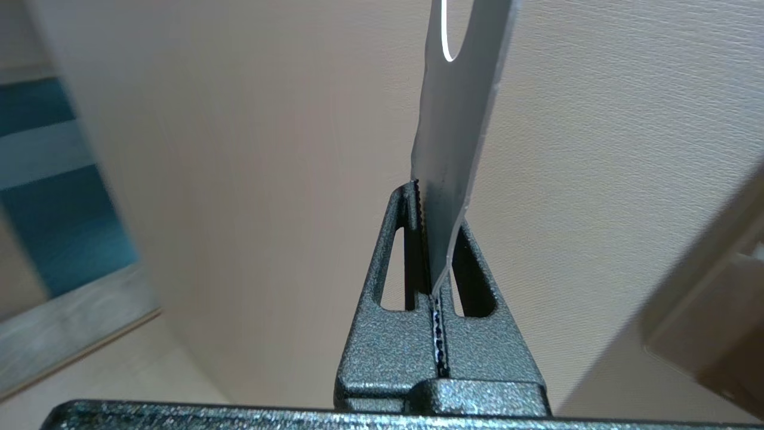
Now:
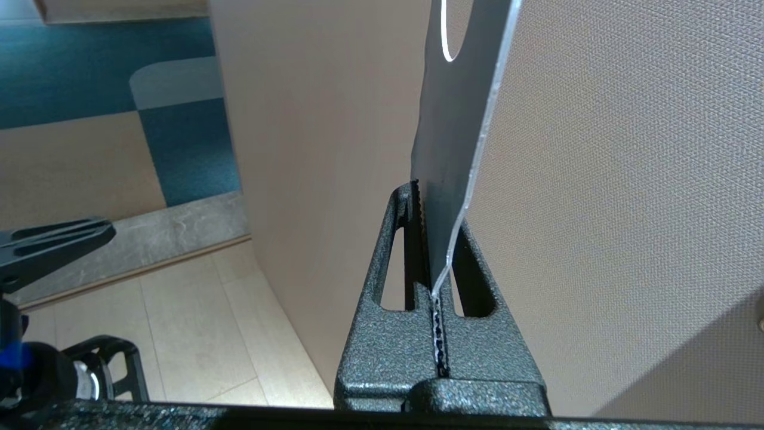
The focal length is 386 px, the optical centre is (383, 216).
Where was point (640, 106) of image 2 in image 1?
[507, 160]
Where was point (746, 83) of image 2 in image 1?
[588, 137]
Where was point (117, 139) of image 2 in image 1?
out of view
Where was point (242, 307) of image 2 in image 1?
[163, 395]
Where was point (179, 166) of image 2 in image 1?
[58, 249]
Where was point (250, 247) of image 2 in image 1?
[162, 323]
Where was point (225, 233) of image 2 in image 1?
[129, 314]
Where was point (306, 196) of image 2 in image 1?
[210, 266]
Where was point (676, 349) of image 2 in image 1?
[589, 378]
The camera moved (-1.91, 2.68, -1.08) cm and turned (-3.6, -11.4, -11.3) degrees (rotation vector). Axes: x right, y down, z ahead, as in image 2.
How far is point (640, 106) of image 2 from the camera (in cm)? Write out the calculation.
Same point in image 1: (507, 160)
Lens distortion: small
Without the rotation = (507, 160) rotated by (3.6, 11.4, 11.3) degrees = (613, 165)
Parallax in y = 165 - 106 = 59 px
Pixels from centre = 165 - 216 = -51 px
Depth = (focal length × move down - pixels from centre × move ahead) / parallax = (386 × 2.68 - (-51) × (-1.08)) / 59 = (1034.48 - 55.08) / 59 = 979.4 / 59 = 16.6 cm
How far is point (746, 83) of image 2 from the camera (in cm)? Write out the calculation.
Same point in image 1: (588, 137)
Lens distortion: small
Without the rotation = (588, 137) rotated by (3.6, 11.4, 11.3) degrees = (720, 155)
Parallax in y = 155 - 83 = 72 px
Pixels from centre = 155 - 216 = -61 px
Depth = (focal length × move down - pixels from centre × move ahead) / parallax = (386 × 2.68 - (-61) × (-1.08)) / 72 = (1034.48 - 65.88) / 72 = 968.6 / 72 = 13.5 cm
